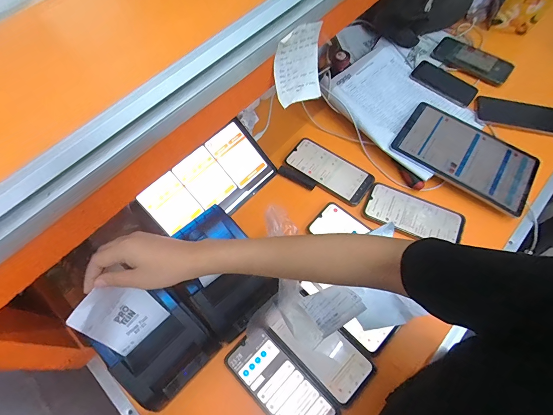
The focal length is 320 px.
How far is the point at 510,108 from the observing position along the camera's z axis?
77.0 centimetres

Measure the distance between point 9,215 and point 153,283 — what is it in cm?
15.7

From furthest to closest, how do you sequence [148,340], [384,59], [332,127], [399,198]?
[384,59]
[332,127]
[399,198]
[148,340]

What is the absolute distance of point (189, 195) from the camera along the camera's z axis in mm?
568

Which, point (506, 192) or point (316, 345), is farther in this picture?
point (506, 192)

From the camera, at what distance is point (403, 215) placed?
23.39 inches

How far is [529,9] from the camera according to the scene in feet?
2.578

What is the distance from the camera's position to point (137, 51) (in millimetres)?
480

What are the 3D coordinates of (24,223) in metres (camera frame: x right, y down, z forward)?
(-0.261, 0.017, 0.313)

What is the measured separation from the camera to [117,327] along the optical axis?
398mm

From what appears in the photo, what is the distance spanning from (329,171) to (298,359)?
347 millimetres

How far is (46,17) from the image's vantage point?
428 mm

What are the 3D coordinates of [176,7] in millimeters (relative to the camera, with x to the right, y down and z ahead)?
(-152, -304, 474)

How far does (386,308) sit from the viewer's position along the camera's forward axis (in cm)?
48.9

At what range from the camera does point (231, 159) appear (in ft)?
1.974

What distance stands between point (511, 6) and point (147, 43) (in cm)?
90.0

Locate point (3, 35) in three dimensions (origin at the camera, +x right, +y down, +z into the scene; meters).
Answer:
(-0.367, -0.230, 0.405)

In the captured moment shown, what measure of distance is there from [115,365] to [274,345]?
22.4cm

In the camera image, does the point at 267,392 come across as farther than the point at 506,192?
No

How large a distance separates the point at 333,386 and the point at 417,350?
13.7 centimetres

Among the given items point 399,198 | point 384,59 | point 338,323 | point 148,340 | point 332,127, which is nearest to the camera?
point 148,340

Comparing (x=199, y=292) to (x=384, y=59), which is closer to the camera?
(x=199, y=292)

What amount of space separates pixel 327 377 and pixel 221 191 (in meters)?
0.357
